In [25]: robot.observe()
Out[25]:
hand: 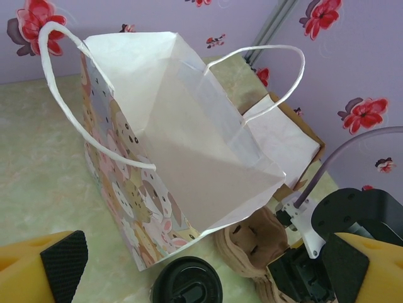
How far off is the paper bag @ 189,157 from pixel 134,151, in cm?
Best guess: 16.6 cm.

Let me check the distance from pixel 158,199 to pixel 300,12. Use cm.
Just about 69.4 cm.

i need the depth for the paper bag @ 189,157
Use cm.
The camera is 37.6 cm from the paper bag @ 189,157.

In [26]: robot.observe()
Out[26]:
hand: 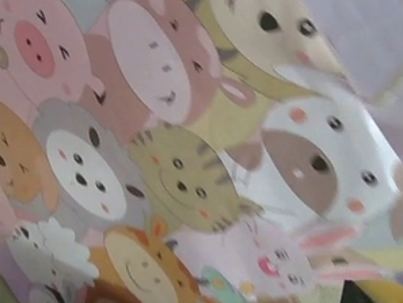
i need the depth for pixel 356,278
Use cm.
Pixel 356,278 sits about 20.3 cm away.

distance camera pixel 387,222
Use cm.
18.3 cm, roughly.

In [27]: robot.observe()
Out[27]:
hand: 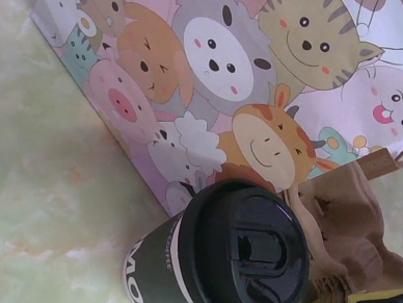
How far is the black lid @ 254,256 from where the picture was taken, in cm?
Roughly 20.9 cm from the viewpoint.

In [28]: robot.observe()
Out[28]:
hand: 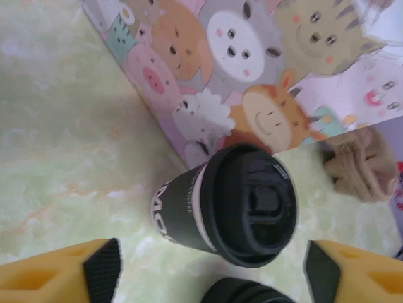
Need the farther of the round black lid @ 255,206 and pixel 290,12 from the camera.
the round black lid @ 255,206

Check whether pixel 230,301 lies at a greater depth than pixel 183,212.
yes

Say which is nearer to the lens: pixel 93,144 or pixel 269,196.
Pixel 269,196 is closer to the camera.

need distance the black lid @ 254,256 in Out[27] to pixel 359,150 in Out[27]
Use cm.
Approximately 7.6 cm.

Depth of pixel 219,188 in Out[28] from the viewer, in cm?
Somewhere near 17.7 cm.

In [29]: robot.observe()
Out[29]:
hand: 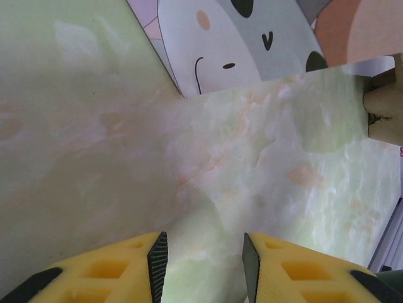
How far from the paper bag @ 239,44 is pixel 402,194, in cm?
Roughly 56.3 cm.

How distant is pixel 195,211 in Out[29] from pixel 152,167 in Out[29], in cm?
Straight line: 3.1 cm.

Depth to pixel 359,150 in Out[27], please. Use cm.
Maybe 20.6 cm.

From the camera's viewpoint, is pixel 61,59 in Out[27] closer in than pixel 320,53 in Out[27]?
no

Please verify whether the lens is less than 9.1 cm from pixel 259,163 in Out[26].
no

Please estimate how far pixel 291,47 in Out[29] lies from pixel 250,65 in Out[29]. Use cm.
It's about 1.4 cm.

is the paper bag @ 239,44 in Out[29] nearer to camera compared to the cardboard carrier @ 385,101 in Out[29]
yes

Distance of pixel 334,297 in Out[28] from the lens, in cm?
Approximately 7.2 cm.

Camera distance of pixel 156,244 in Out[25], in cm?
About 26.7 cm from the camera.

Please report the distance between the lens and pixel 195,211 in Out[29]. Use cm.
Approximately 11.2 cm.

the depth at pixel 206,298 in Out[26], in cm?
Around 25.2 cm.

